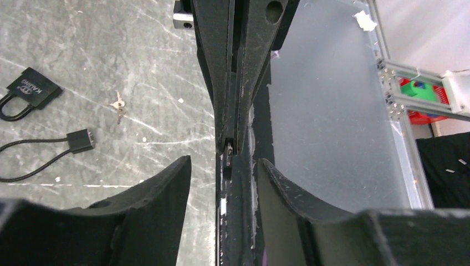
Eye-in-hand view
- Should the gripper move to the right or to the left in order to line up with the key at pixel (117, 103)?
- Left
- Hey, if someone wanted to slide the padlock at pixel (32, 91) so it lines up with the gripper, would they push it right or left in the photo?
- Right
